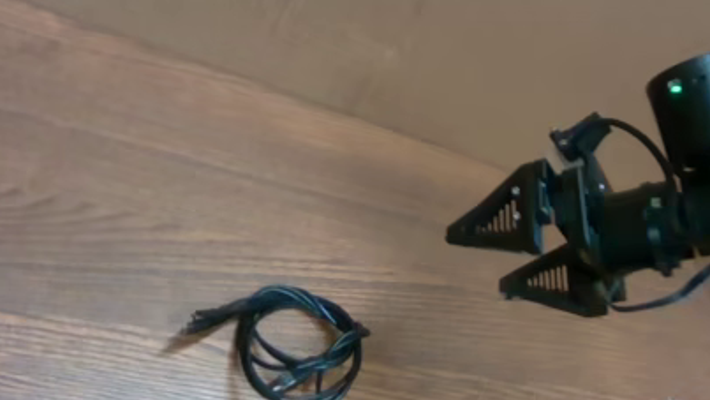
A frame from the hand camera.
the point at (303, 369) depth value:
51 centimetres.
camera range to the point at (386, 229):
72 centimetres.
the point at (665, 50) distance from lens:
79 centimetres.
